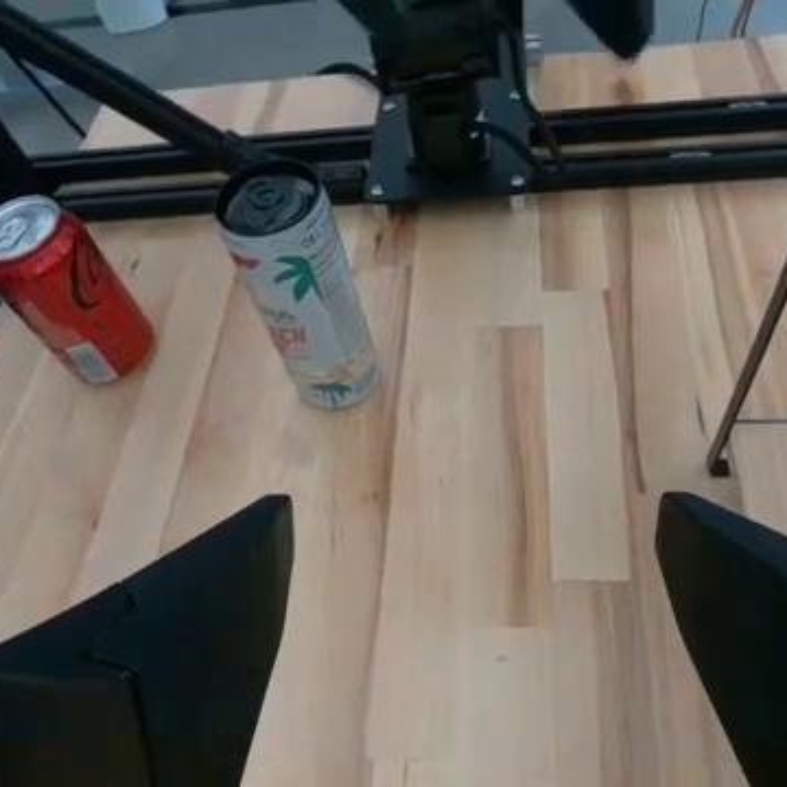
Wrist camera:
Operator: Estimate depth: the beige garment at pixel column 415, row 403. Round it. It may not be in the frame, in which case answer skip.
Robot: skip
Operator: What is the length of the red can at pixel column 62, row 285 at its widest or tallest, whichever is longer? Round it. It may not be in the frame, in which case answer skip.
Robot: 13 centimeters
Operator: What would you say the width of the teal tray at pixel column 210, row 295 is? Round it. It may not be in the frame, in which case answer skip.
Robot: skip
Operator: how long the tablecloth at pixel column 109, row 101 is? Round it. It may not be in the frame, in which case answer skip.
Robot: skip
